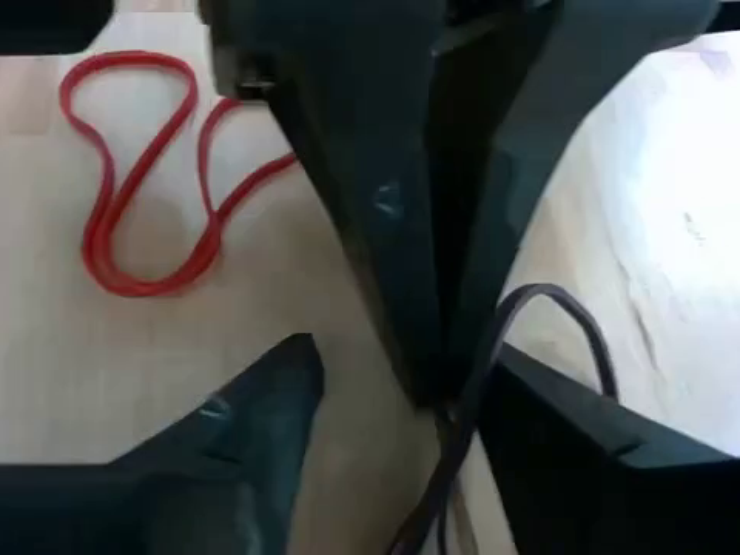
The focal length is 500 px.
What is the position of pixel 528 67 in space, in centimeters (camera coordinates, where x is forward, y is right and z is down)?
(7.1, 2.2, -3.0)

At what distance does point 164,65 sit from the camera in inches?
5.80

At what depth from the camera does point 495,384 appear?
0.091m

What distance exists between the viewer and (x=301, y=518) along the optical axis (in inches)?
3.98

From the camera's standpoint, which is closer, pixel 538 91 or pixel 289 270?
pixel 538 91

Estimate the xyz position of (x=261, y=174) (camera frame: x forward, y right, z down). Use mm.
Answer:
(136, -30, -28)

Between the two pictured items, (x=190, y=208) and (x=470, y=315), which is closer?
(x=470, y=315)

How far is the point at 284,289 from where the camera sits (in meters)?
0.123

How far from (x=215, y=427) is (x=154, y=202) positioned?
0.271 feet

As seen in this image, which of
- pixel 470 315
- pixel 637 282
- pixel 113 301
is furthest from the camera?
pixel 637 282

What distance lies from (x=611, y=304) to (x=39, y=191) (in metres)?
0.151

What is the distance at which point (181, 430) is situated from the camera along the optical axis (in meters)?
0.064

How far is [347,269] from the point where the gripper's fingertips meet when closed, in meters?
0.030

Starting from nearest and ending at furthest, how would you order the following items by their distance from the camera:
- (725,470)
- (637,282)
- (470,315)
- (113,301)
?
(725,470) < (470,315) < (113,301) < (637,282)

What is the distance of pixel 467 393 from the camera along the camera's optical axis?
0.098m

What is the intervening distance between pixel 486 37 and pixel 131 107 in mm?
109

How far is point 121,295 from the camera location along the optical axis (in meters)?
0.116

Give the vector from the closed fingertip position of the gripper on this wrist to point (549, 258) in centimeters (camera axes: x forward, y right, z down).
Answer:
(2.5, 4.1, -2.3)

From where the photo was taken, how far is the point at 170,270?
0.121 metres

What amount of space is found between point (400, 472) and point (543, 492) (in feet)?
0.128

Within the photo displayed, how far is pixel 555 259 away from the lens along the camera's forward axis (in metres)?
0.135

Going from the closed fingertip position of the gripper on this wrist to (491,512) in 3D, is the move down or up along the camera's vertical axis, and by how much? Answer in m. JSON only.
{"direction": "down", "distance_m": 0.031}

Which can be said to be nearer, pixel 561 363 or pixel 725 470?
pixel 725 470

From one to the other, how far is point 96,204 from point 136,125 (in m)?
0.027

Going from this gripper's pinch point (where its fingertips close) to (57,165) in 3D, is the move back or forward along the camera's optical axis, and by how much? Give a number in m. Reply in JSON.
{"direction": "forward", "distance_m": 0.019}

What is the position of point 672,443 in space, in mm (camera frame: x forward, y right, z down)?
(64, 38, 21)
